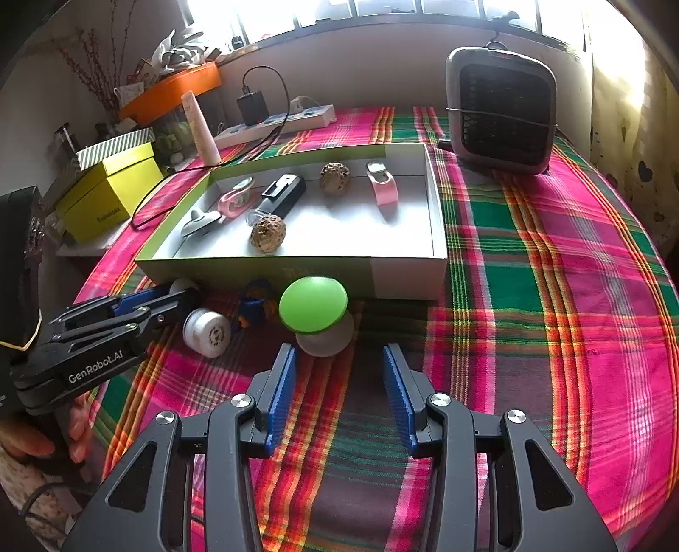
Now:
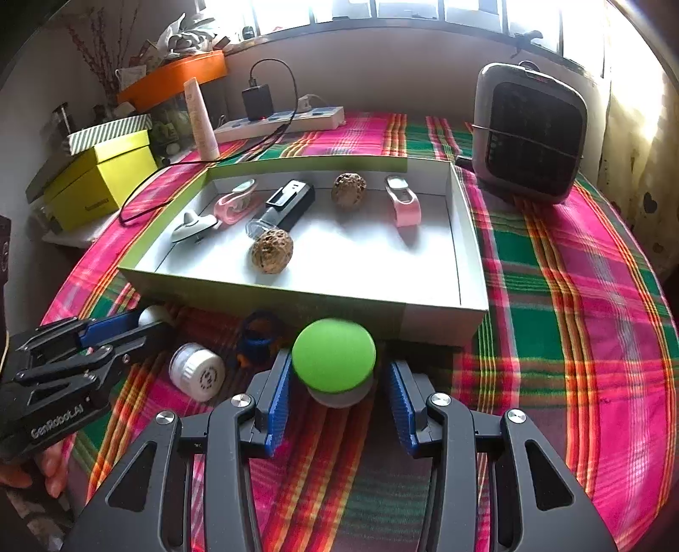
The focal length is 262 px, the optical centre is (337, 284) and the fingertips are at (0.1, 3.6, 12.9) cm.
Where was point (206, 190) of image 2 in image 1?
[210, 190]
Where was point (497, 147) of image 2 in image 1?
[470, 125]
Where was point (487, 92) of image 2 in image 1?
[454, 75]
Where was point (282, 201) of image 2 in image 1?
[275, 192]
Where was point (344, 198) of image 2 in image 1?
[329, 184]
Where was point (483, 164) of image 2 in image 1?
[459, 143]
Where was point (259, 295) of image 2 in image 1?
[255, 265]
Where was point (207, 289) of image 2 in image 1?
[214, 267]
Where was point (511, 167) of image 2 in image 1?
[486, 142]
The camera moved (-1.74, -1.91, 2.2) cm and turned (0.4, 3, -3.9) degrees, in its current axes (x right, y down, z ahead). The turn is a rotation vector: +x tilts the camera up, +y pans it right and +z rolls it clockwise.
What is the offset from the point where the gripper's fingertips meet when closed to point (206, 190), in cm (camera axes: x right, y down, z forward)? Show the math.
Match in image 1: (210, 190)
Lens distortion: too large to triangulate
Estimated depth ≈ 23.6 cm
Right of the camera ≈ -13.8 cm
Down from the camera ≈ -9.9 cm
From the fingertips = (right, down, depth) − fingertips = (-13.8, -9.9, 23.6) − (0.1, 3.6, 12.9) = (-13.9, -13.5, 10.7) cm
If I closed now, would that point be between the fingertips? no
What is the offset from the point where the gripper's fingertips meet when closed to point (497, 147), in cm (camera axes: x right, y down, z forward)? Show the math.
Match in image 1: (470, 125)
Lens distortion: too large to triangulate
Estimated depth ≈ 18.2 cm
Right of the camera ≈ 14.7 cm
Down from the camera ≈ -12.6 cm
From the fingertips = (right, down, depth) − fingertips = (14.7, -12.6, 18.2) − (0.1, 3.6, 12.9) = (14.6, -16.2, 5.3) cm
If I closed now, would that point be between the fingertips? no
